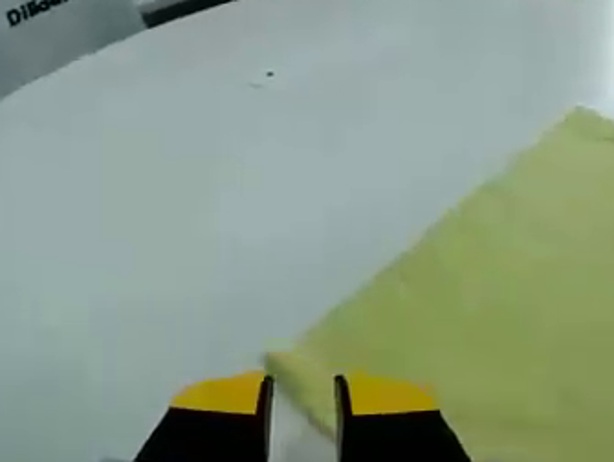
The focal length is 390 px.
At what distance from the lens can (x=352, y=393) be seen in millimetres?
100

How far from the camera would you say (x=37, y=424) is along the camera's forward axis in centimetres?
14.9

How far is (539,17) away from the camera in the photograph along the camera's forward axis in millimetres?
580

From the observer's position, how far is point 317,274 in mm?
208

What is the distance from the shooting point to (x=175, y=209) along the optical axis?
263 mm

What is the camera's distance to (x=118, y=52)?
0.683m

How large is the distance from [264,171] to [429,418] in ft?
0.748

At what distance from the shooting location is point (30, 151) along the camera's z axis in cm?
38.7

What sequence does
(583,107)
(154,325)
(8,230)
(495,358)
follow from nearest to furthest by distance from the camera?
(495,358)
(154,325)
(8,230)
(583,107)

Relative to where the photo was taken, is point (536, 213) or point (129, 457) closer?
point (129, 457)

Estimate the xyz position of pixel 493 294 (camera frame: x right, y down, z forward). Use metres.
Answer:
(0.094, 0.033, 0.178)

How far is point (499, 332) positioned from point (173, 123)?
0.342 metres

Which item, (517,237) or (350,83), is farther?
(350,83)

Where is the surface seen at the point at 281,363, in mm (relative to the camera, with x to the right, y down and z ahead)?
(-11, 60, 169)

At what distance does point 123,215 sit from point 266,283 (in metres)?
0.135

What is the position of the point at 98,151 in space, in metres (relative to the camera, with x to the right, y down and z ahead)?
(-0.213, -0.078, 0.349)

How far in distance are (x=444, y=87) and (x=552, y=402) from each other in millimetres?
316

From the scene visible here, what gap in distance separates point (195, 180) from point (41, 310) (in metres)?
0.150

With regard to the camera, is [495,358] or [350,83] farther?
[350,83]

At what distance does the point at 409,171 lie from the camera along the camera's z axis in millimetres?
263

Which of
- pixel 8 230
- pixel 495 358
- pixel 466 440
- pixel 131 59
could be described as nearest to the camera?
pixel 466 440

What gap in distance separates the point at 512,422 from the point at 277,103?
33.3 cm

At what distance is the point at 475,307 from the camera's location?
17.5 cm
